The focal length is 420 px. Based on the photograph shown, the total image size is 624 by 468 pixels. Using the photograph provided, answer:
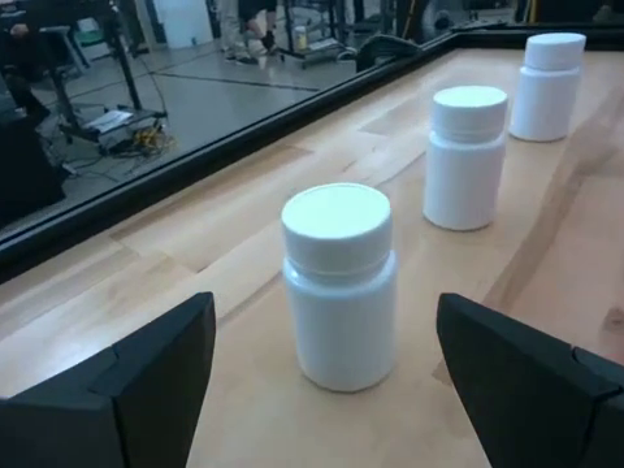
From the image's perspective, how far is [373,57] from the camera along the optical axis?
0.55 meters

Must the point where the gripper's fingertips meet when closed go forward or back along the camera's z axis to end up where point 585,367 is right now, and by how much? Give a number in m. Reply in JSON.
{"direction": "back", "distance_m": 0.041}

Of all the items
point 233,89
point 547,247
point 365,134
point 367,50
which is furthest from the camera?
point 233,89

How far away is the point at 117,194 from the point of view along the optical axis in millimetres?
286

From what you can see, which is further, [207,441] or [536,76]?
[536,76]

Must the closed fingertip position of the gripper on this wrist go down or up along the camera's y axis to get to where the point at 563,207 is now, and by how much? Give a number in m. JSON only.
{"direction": "up", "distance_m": 0.036}

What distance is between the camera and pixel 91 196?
283mm

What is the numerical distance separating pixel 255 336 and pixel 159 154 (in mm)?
2717

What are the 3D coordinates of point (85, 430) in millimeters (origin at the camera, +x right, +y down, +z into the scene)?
(-28, 24, 49)

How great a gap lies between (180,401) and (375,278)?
76mm

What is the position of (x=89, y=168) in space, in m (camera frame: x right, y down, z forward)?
(-1.423, -0.418, 2.605)

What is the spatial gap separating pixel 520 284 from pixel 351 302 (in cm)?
10.8

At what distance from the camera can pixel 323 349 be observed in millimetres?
150

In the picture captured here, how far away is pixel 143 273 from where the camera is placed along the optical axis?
237mm

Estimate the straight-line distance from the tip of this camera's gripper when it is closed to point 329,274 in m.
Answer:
0.02

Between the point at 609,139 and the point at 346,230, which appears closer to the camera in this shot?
the point at 346,230

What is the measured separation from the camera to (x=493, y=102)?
0.678ft

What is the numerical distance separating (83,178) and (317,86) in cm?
198.6

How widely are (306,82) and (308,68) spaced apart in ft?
1.64

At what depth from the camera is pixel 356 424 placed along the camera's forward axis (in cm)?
15.0

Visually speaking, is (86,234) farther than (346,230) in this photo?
Yes

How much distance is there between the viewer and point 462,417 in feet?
0.49

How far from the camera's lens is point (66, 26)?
9.762ft

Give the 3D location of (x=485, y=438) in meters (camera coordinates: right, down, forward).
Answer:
(0.035, 0.042, 0.087)

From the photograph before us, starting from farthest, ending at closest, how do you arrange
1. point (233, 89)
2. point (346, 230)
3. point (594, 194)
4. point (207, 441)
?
point (233, 89) > point (594, 194) > point (207, 441) > point (346, 230)

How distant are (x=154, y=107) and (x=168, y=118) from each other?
18.8cm

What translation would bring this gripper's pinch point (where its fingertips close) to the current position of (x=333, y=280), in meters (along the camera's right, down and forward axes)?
(0.002, -0.006, 0.023)
